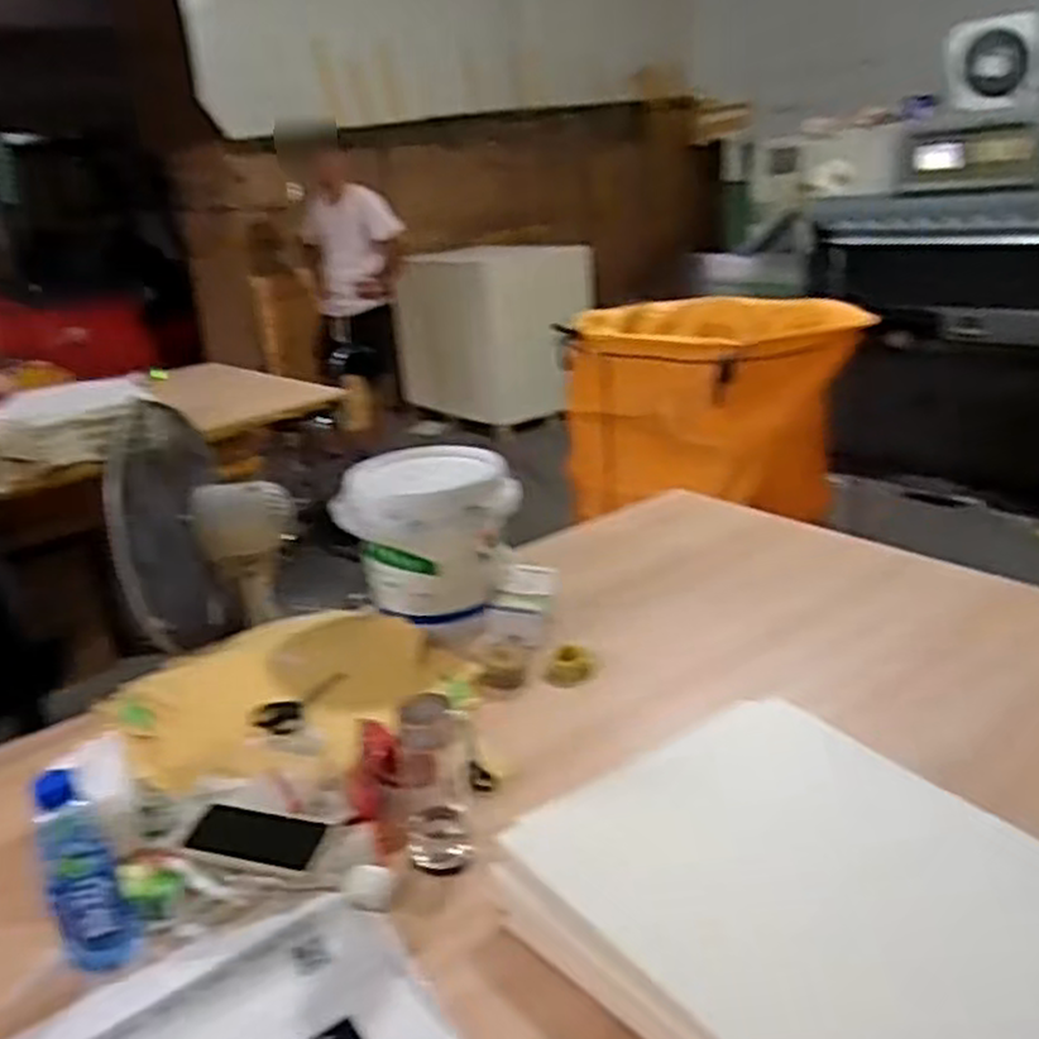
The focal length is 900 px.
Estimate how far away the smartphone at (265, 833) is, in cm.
99.1
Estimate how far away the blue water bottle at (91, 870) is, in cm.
85.2
